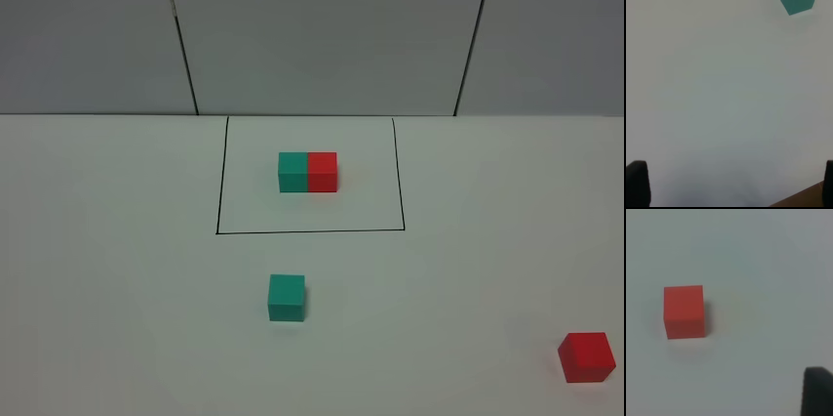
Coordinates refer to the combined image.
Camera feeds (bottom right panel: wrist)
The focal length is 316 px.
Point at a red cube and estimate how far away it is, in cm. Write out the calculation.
Position in the image: (685, 312)
Edge pixels: (682, 286), (685, 338)
Apparent size = √((685 − 682)² + (338 − 286)²) = 52 px
True size ≈ 5.8 cm
Distance from the camera = focal length × true size ÷ apparent size = 316 × 5.8 ÷ 52 = 35.2 cm
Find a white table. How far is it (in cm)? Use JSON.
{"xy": [773, 234], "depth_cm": 43.5}
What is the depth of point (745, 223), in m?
0.449
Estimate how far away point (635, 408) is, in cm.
10.8
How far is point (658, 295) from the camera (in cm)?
38.7
